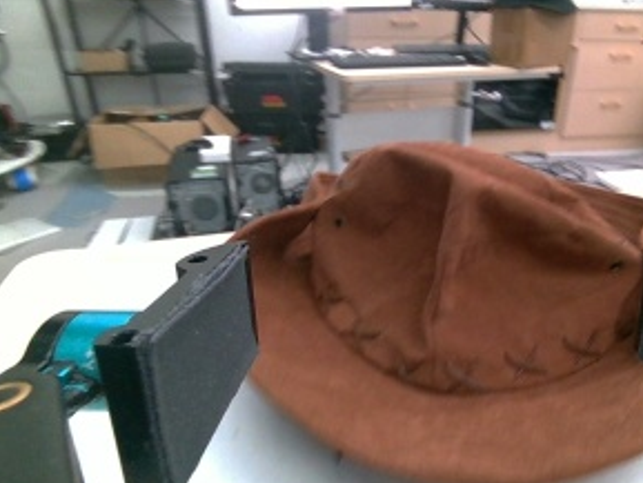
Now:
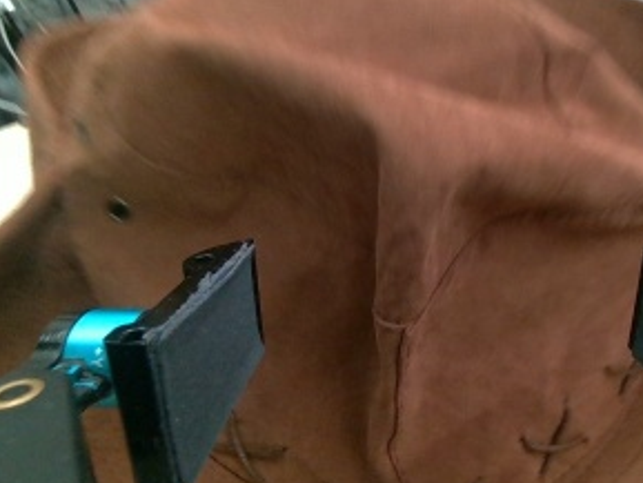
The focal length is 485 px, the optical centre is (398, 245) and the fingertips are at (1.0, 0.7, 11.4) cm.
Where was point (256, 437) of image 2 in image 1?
[368, 327]
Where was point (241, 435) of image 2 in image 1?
[360, 327]
